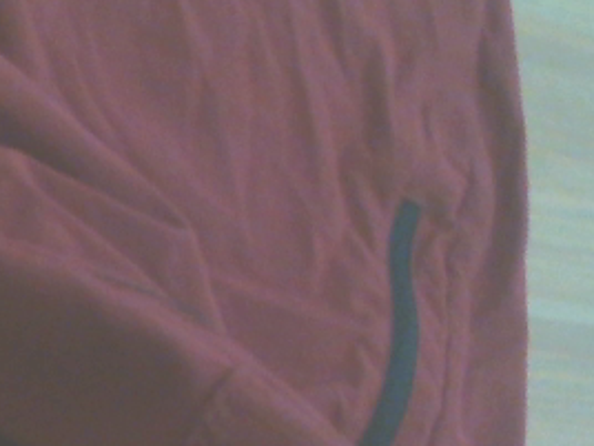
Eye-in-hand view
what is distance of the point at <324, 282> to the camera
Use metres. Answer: Depth: 0.382 m.
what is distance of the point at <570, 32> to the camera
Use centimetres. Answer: Maybe 49.2 cm.
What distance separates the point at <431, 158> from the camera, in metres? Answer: Looks like 0.422 m.
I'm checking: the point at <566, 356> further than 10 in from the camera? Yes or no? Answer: yes
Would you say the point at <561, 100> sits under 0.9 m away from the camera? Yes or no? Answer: yes
